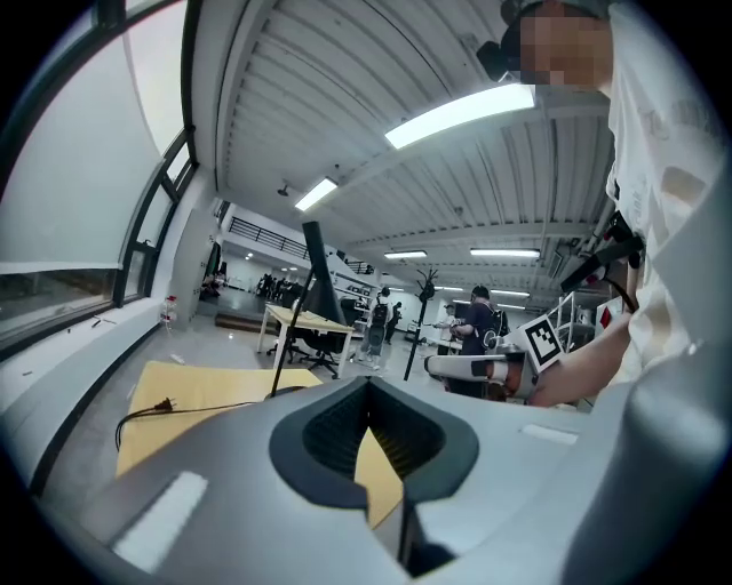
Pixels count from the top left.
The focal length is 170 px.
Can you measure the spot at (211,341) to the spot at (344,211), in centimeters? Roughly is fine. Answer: about 329 centimeters
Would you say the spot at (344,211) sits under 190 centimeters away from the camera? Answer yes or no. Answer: no
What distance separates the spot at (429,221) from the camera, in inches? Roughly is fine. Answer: about 115 inches
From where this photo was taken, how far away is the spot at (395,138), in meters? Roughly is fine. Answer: about 1.19 meters
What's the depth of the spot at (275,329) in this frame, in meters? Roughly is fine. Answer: about 3.47 meters
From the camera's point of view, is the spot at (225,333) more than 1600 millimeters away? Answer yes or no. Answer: yes
